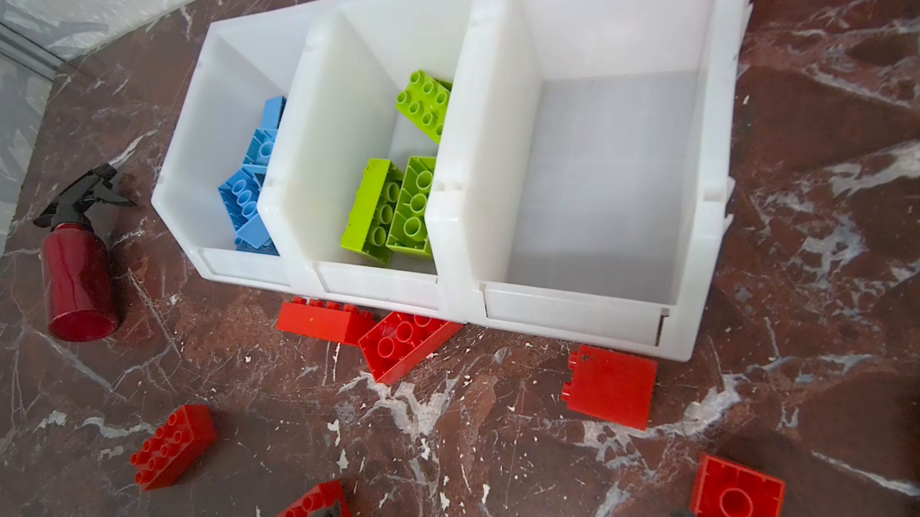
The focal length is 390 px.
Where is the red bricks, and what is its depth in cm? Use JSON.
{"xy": [614, 385], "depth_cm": 19.3}
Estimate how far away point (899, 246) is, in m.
0.190
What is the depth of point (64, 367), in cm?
41.4
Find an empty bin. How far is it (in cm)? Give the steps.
Position in the image: (576, 311)
Endpoints: (450, 113), (727, 162)
Span in pixels = sqrt((727 - 450)**2 + (162 - 113)**2) = 281 px
Real span ~ 13.0 cm
Depth = focal length * real span / span in pixels = 390 * 13.0 / 281 = 18.0 cm
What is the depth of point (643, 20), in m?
0.215
